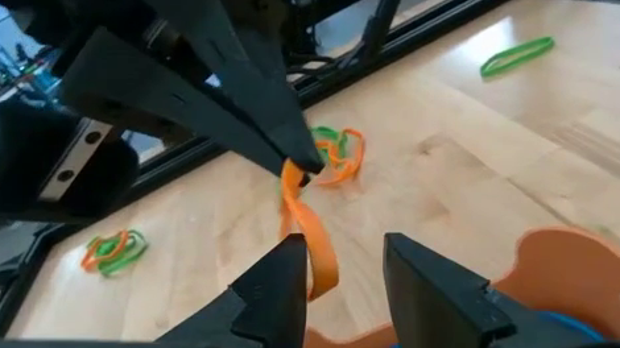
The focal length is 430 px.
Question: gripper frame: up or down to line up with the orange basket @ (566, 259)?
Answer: down

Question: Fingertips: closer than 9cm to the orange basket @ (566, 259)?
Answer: no

